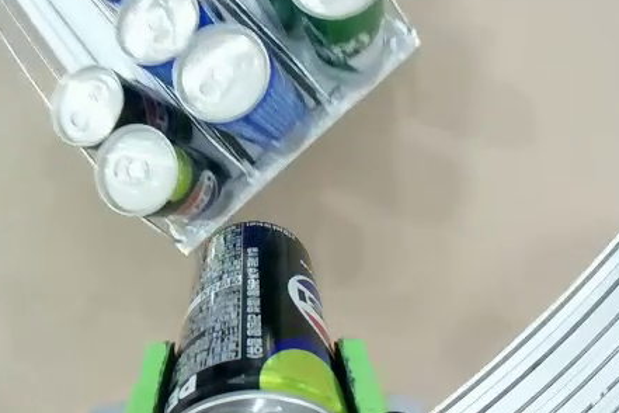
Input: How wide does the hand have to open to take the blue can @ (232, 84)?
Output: Around 1.9 inches
